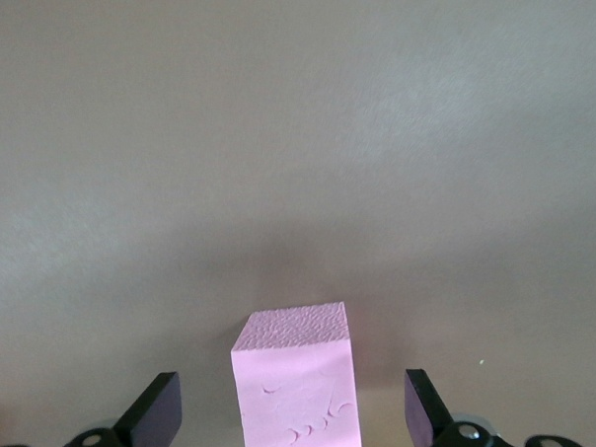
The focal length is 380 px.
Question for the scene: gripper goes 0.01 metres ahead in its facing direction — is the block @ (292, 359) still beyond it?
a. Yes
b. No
a
